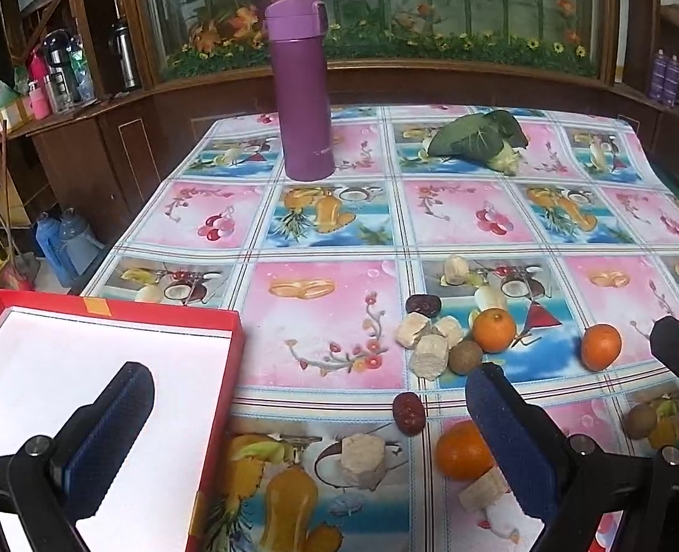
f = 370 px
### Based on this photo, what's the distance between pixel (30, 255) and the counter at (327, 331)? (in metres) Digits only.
2.116

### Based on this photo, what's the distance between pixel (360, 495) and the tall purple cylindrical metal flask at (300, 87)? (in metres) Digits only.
0.383

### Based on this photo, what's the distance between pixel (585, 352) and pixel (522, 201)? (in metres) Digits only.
0.226

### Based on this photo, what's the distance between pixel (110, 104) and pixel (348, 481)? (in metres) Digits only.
1.508

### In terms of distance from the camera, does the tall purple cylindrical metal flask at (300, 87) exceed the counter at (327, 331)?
Yes.

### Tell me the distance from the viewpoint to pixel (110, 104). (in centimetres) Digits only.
113.8

